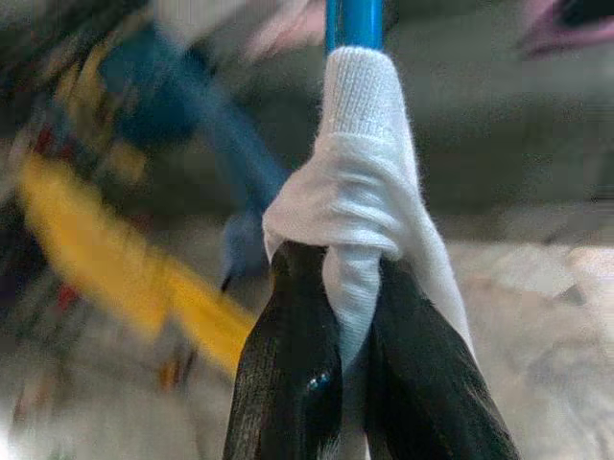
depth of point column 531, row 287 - 0.91 metres
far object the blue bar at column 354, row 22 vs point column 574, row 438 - point column 574, row 438
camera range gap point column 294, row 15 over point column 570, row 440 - 0.21 metres
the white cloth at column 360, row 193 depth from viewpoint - 0.07 metres
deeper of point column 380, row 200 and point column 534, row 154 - point column 534, row 154
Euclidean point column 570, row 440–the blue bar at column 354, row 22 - 0.93 metres
